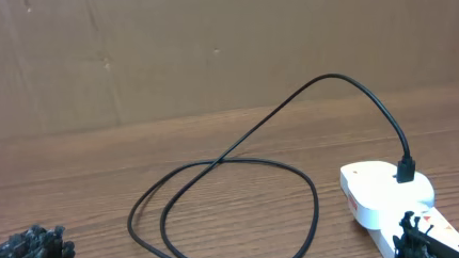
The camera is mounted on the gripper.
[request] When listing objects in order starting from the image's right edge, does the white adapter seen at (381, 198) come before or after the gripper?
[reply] before
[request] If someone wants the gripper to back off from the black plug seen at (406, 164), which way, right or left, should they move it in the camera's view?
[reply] left
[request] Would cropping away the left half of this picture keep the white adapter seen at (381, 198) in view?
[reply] yes
